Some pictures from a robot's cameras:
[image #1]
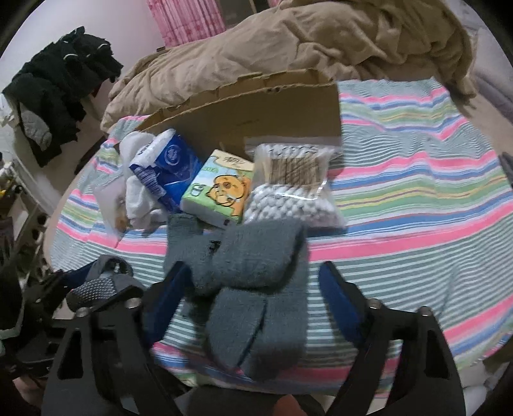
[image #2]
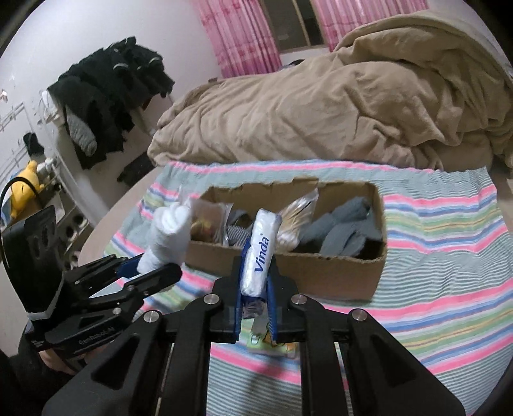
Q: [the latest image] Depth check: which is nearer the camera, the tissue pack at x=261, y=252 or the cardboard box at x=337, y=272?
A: tissue pack
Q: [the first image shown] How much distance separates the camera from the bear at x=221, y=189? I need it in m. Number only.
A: 0.15
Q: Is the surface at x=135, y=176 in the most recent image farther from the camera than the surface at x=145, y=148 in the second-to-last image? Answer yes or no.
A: Yes.
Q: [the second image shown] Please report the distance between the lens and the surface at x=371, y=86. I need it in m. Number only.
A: 0.27
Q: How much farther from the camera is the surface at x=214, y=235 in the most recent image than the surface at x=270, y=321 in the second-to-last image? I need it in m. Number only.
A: 0.16
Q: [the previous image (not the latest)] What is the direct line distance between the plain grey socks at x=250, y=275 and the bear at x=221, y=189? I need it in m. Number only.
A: 0.08
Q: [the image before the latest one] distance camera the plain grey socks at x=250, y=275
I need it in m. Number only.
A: 0.10
